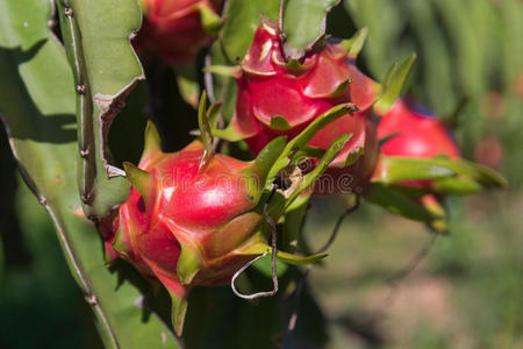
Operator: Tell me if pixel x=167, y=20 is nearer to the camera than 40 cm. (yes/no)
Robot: No.
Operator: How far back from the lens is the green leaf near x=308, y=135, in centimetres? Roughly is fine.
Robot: 52 cm.
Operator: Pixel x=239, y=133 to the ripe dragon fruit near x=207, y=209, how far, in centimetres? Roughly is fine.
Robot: 7 cm.
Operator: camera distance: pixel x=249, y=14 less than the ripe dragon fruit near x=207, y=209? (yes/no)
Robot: No.
